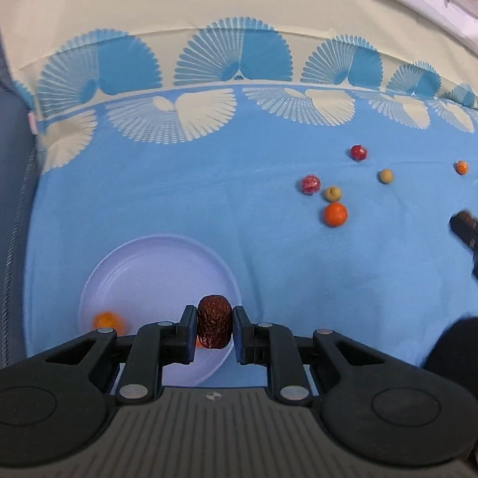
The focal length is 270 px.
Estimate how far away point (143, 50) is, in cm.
43.6
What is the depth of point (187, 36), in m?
0.436
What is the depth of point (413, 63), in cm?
51.8
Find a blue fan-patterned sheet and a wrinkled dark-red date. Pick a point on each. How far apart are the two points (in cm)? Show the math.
Blue fan-patterned sheet: pixel (206, 160), depth ≈ 46.2 cm
Wrinkled dark-red date: pixel (214, 309), depth ≈ 14.0 cm
Gap across the image ≈ 18.3 cm
Depth gap = 46.2 - 14.0 = 32.2 cm
Total distance = sqrt(gap across the image^2 + depth gap^2) = sqrt(18.3^2 + 32.2^2) = 37.0 cm
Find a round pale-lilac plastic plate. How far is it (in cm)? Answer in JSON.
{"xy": [147, 281], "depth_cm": 34.9}
